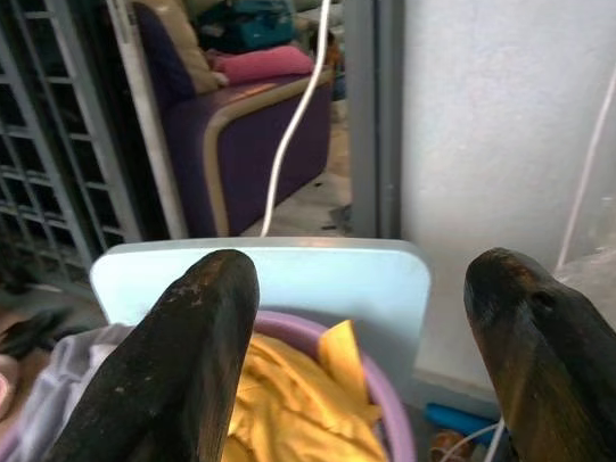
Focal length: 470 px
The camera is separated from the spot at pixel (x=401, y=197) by 82.1 centimetres.
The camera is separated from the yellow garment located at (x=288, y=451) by 31.0 centimetres.
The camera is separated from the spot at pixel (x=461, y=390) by 91.7 centimetres.
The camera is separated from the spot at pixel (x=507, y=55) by 64.8 centimetres.
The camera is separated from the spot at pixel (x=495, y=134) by 70.7 centimetres.
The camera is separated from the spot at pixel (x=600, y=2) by 56.5 centimetres.
